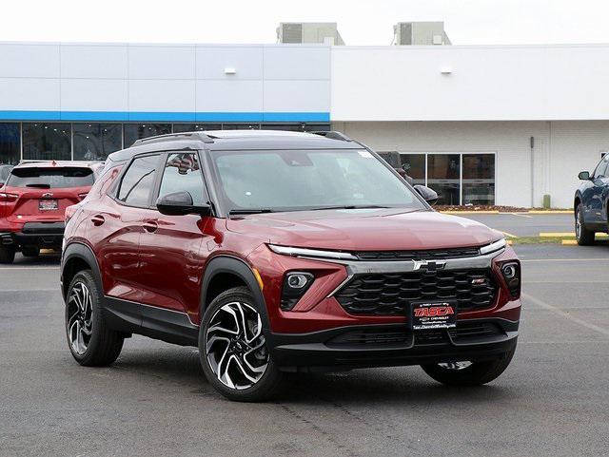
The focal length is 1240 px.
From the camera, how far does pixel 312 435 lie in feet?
22.4

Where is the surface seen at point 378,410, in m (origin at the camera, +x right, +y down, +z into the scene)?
(0.45, 1.11, 7.54)

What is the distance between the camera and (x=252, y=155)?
29.0ft

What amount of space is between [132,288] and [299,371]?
209cm

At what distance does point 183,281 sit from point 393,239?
166 cm

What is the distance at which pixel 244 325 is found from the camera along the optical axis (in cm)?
775

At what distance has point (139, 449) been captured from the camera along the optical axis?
654 cm

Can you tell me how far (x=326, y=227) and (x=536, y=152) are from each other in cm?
3875

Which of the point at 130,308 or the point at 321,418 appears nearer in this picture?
the point at 321,418

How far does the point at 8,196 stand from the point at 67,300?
1092 cm

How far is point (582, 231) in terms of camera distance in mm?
23391

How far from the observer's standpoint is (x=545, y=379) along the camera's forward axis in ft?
28.7

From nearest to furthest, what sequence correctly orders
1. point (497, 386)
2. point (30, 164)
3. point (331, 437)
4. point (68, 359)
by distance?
point (331, 437)
point (497, 386)
point (68, 359)
point (30, 164)

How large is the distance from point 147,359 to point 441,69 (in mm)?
34989

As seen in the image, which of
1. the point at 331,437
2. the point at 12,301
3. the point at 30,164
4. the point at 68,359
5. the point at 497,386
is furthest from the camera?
the point at 30,164

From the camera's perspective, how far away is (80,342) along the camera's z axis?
9797 millimetres

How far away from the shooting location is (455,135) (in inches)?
1773

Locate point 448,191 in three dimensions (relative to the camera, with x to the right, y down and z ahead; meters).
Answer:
(5.23, -1.35, 44.84)

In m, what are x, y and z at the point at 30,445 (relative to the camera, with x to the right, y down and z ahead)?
(-1.48, 1.17, 6.68)

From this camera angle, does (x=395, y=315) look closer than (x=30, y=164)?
Yes

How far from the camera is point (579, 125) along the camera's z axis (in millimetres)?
45281

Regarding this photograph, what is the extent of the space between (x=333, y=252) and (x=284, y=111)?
3673 centimetres

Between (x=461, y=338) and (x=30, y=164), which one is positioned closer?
(x=461, y=338)
